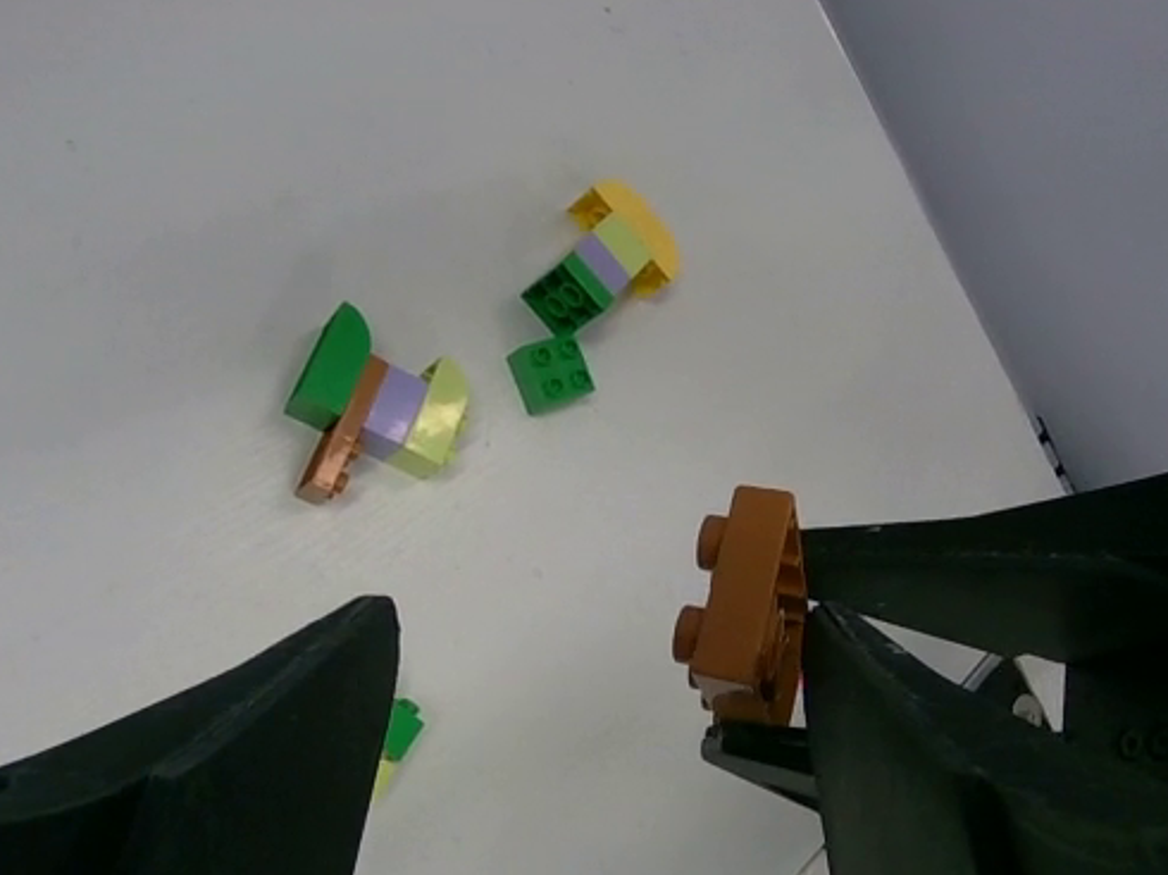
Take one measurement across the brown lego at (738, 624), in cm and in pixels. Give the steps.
True size ≈ 3.8 cm
Endpoints: (731, 717), (750, 487)
Size in pixels = √((750 − 731)² + (717 − 487)²) = 231 px
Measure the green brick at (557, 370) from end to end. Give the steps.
True size ≈ 3.4 cm
Endpoints: (519, 385), (583, 360)
Size in pixels = √((583 − 519)² + (385 − 360)²) = 69 px
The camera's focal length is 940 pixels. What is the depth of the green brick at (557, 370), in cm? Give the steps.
Distance from the camera = focal length × true size / size in pixels = 940 × 3.4 / 69 = 46.3 cm
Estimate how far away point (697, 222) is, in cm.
54.3
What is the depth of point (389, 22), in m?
0.458
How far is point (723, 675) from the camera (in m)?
0.136
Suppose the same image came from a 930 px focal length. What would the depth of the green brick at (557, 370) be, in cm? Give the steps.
Distance from the camera = focal length × true size / size in pixels = 930 × 3.4 / 69 = 45.8 cm
